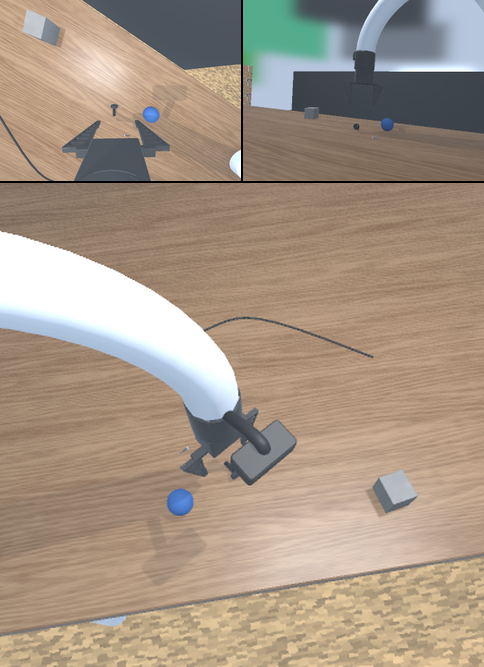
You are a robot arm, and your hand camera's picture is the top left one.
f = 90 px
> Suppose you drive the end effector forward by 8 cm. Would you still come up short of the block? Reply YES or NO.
NO
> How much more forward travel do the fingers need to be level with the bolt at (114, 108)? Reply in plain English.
The axial distance from the jaws to the bolt at (114, 108) is 5.8 cm.
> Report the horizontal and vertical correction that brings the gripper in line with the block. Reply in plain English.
The gripper is lined up with the block once it moves 15.3 cm left and 17.9 cm up.
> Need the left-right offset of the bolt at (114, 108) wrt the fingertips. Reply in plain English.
Taken left-right from the claw, the bolt at (114, 108) is located 1.0 cm left.
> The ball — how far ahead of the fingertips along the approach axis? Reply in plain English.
The approach depth from the fingertips to the ball is about 3.7 cm.
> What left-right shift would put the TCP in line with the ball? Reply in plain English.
The off-center distance of the ball from the gripper centerline is 7.7 cm right.
